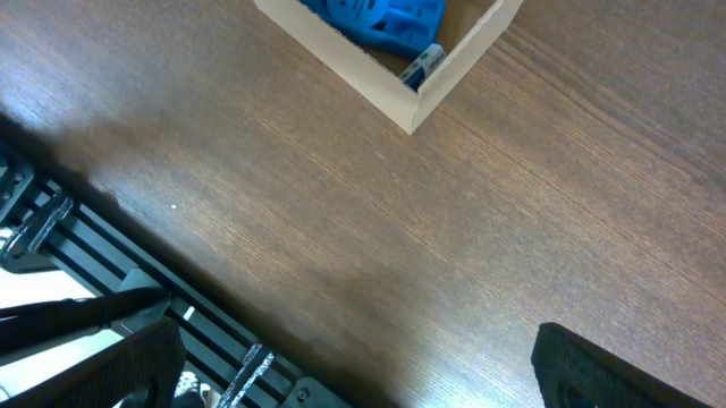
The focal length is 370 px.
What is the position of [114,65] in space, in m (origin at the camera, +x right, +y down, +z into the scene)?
(-0.244, -0.137, 0.362)

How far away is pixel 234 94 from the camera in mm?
349

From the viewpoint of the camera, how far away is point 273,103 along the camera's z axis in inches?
13.58

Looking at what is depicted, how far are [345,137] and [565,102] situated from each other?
197mm

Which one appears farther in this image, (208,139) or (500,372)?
(208,139)

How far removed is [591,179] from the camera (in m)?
0.316

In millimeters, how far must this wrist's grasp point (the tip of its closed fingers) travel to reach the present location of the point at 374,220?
235

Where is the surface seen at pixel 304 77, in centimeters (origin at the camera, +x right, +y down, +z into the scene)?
(-5.2, -11.7, 34.4)

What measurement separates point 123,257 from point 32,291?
0.114 m

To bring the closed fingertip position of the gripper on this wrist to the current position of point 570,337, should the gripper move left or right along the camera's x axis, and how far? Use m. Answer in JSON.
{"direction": "right", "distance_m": 0.047}

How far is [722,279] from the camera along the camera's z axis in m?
0.301

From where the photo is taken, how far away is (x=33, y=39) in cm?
37.1

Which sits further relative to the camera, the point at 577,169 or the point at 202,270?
the point at 202,270

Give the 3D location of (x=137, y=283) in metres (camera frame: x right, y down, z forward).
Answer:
(-0.189, 0.069, 0.311)

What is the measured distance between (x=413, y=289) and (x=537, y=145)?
6.56 inches

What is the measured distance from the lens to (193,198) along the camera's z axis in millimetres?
344

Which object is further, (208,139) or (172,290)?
(208,139)

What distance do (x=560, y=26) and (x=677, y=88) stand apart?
4.43 inches

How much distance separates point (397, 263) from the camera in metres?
0.324

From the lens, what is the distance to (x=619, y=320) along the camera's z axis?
0.306 meters

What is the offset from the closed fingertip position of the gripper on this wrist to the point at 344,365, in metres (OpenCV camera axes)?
(-0.013, 0.108, 0.227)

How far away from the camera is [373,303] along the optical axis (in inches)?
12.74

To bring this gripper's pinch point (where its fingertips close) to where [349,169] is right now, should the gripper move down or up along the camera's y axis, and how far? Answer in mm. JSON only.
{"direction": "up", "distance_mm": 65}

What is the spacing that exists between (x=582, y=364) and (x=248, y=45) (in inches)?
14.37

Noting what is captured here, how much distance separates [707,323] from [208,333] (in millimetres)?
415
